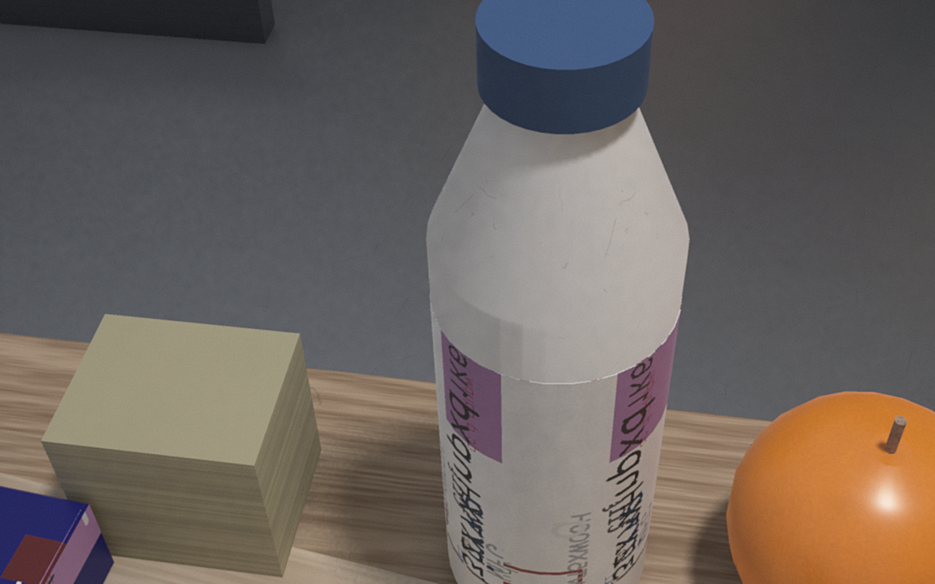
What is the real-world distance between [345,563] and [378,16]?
1698 millimetres

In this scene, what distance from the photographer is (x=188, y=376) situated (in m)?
0.299

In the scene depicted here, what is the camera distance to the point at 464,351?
0.237m

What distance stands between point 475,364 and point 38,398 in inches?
7.10

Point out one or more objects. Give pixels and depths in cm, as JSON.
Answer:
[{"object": "block", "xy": [189, 442], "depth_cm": 28.4}]

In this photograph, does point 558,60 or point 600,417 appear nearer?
point 558,60

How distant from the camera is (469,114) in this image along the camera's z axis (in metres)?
1.745

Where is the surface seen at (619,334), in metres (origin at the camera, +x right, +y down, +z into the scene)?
(0.028, 0.008, 0.225)

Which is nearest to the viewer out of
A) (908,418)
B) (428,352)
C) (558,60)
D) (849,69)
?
(558,60)

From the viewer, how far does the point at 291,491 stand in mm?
314

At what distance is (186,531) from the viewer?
30.4 cm

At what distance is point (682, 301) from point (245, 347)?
121.0 centimetres

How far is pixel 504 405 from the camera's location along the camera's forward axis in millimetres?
241

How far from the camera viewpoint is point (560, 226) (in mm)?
213

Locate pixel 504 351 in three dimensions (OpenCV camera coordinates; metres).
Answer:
(0.007, 0.011, 0.229)

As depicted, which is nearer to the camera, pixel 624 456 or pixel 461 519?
pixel 624 456

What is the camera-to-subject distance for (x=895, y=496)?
259mm

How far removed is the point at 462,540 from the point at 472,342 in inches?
2.98
